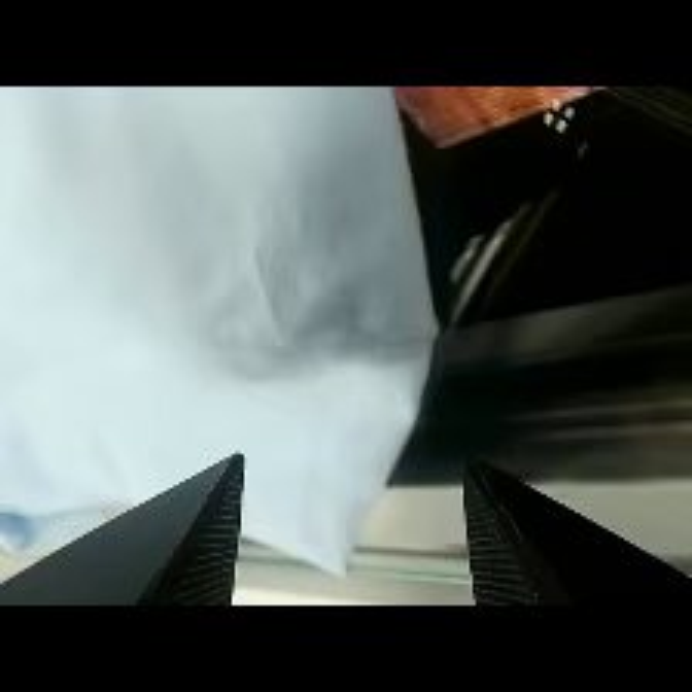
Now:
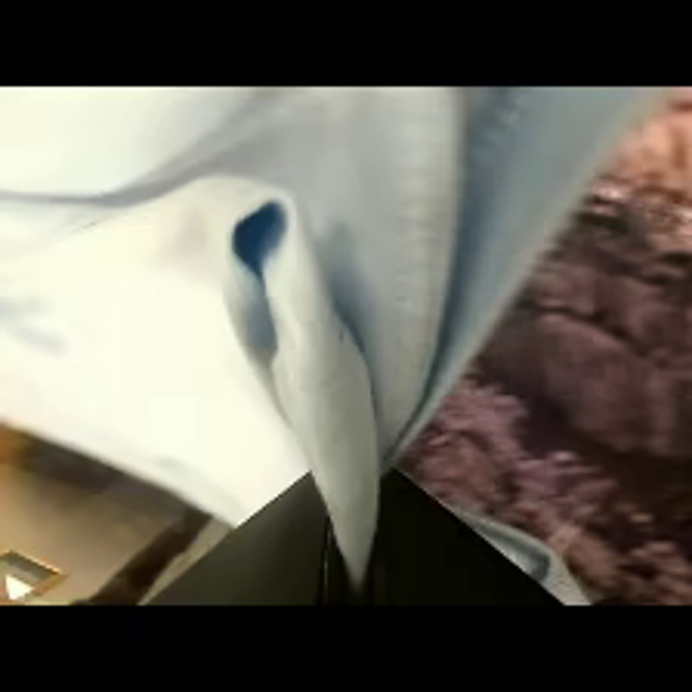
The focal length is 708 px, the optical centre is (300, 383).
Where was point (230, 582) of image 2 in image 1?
on the gripper
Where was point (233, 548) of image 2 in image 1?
on the gripper
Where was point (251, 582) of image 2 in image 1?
on the gripper
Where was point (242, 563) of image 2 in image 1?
on the gripper
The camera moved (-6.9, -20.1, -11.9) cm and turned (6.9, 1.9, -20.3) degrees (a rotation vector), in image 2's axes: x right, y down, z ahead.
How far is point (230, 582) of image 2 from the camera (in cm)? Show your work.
In image 1: it moves with the camera, so can't triangulate
Depth by eye ≈ 10.8 cm
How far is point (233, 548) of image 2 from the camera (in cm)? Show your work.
In image 1: it moves with the camera, so can't triangulate
Depth by eye ≈ 12.1 cm
